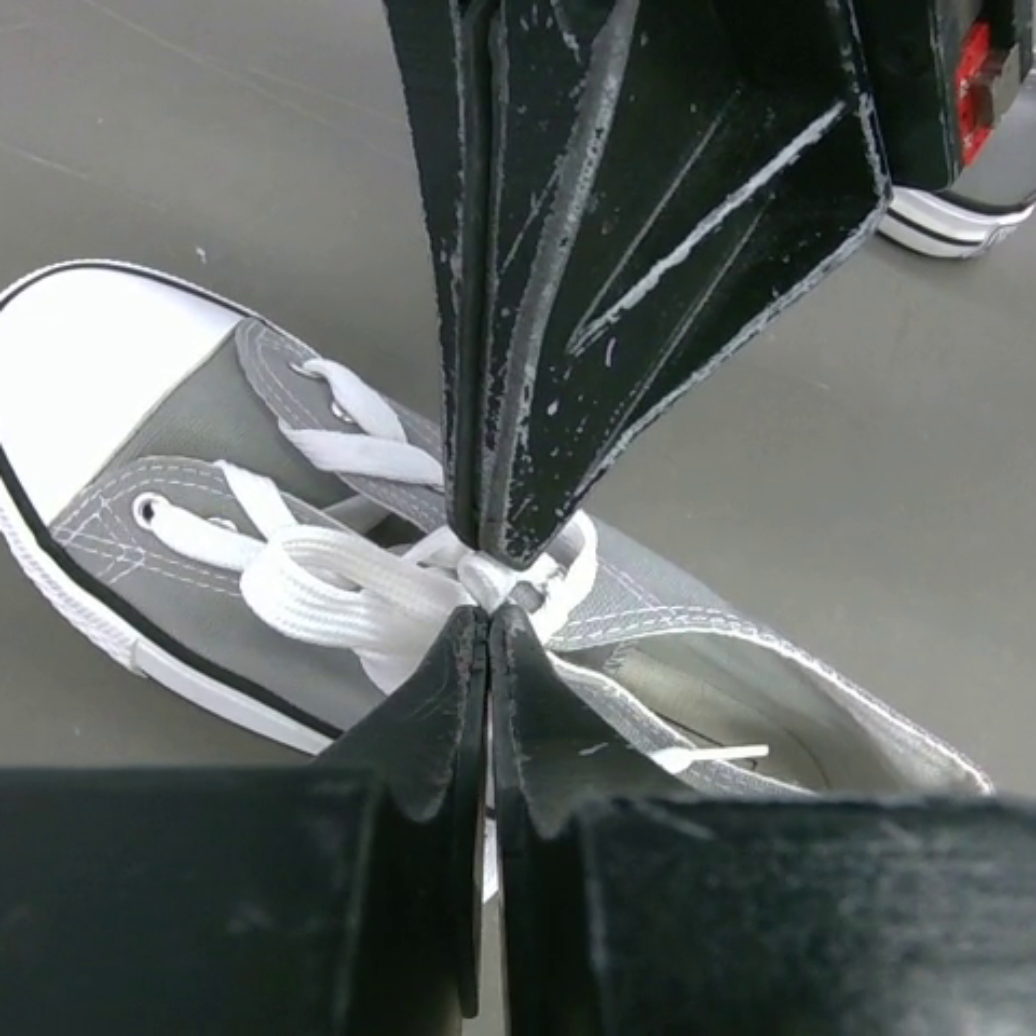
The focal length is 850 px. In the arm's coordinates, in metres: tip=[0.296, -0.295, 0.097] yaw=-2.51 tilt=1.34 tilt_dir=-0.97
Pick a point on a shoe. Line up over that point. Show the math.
Shoe: pixel (108, 411)
Going straight down, the gripper lands at: (489, 627)
Offset right in the picture ≈ -0.085 m
Offset up in the picture ≈ 0.060 m
Picture right, in the arm's axes = (cos(yaw), sin(yaw)) = (cos(-2.51), sin(-2.51)) = (-0.807, -0.590)
Picture up, in the arm's axes = (-sin(yaw), cos(yaw)) = (0.590, -0.807)
Move = offset right × picture right + offset up × picture up = -0.085 × (-0.807, -0.590) + 0.060 × (0.590, -0.807) = (0.104, 0.002) m
Target = tip + move = (0.296, -0.295) + (0.104, 0.002) = (0.400, -0.293) m
Length of the move = √(0.104² + 0.002²) = 0.104 m
Lined up to begin with (within 0.02 m)? 0.104 ≥ 0.02, so no
